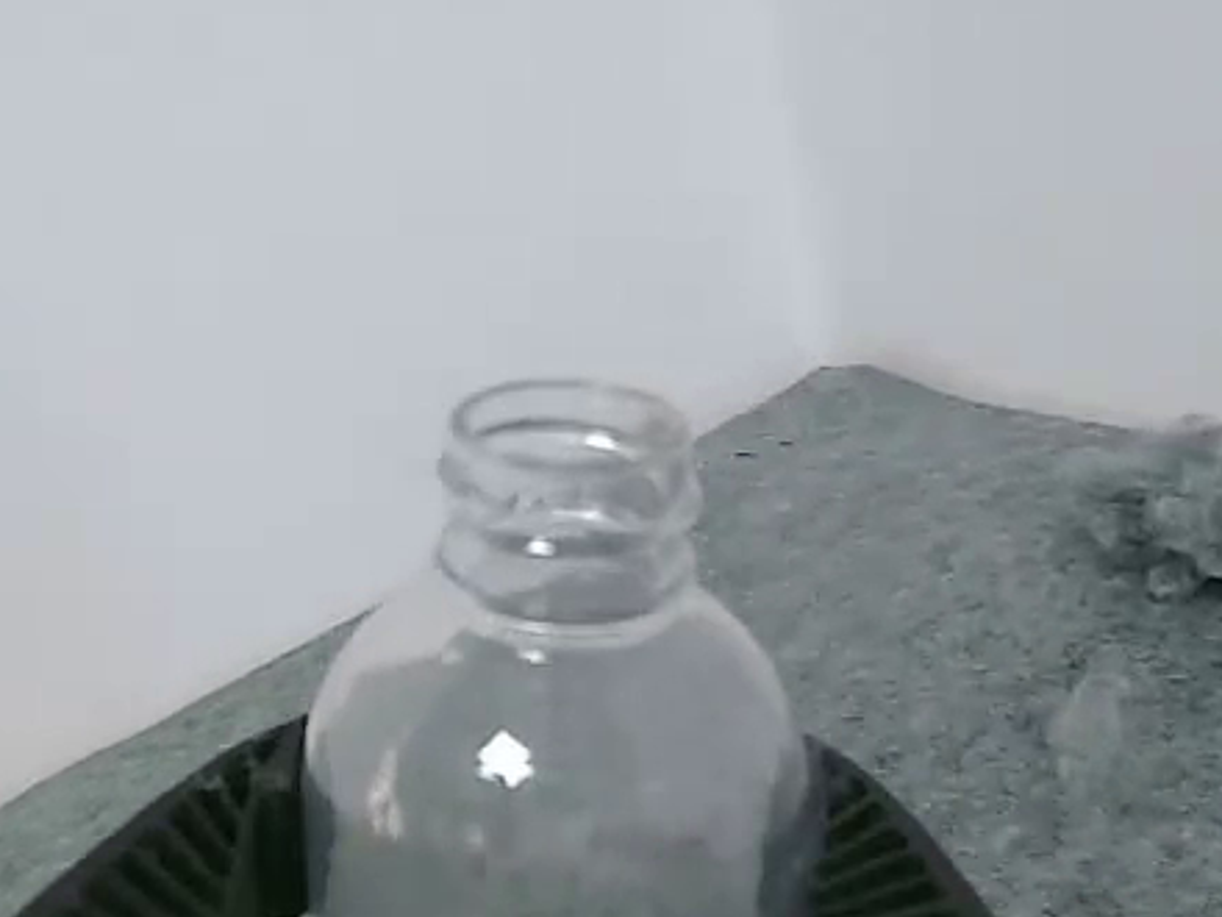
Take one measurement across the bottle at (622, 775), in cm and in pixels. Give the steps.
Physical span ≈ 4.7 cm
Endpoints: (306, 775), (812, 775)
Apparent span = 812 - 306 = 506 px
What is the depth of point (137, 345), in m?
0.46
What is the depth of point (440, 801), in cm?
10.7
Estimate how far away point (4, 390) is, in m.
0.44
